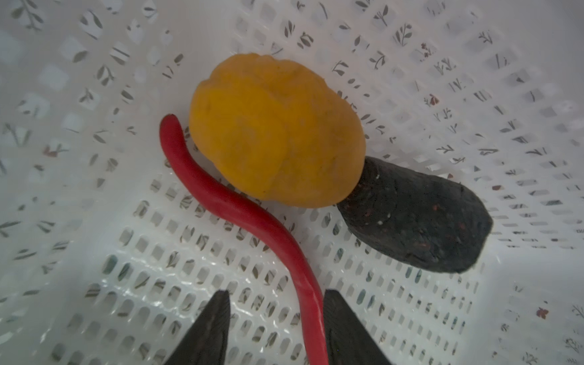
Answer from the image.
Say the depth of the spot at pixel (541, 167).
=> 11.6 cm
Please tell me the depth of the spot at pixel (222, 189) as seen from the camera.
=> 12.6 cm
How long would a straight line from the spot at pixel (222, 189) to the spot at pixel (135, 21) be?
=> 8.0 cm
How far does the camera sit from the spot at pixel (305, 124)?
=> 9.1 cm
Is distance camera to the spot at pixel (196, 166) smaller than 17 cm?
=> yes
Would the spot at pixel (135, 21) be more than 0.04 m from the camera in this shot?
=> yes
